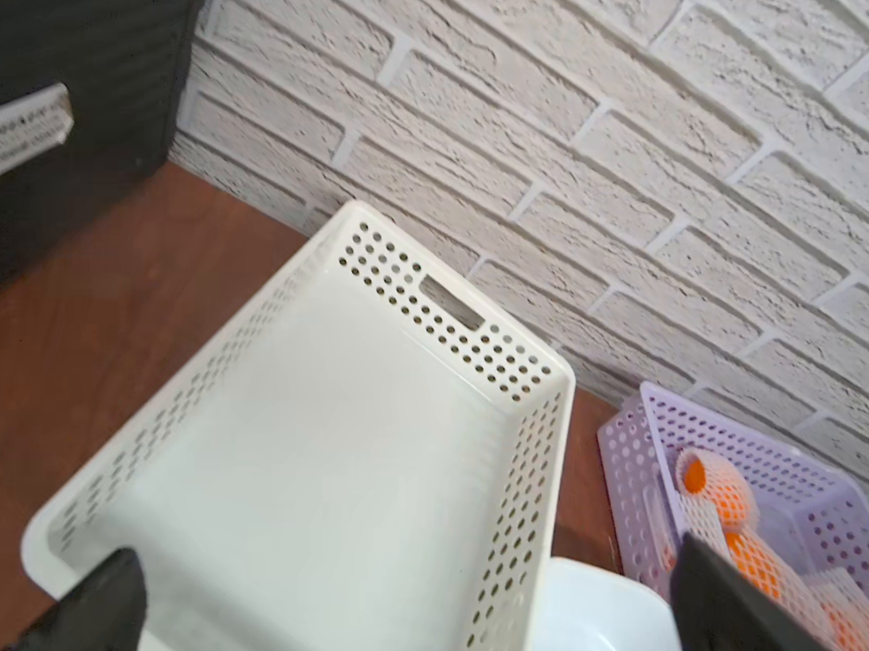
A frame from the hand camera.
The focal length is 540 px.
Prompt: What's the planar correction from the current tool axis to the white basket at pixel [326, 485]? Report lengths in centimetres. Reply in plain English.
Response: It's 6.4 cm left and 23.4 cm down.

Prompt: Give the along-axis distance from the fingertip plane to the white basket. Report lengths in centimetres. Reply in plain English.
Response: Looks like 22.2 cm.

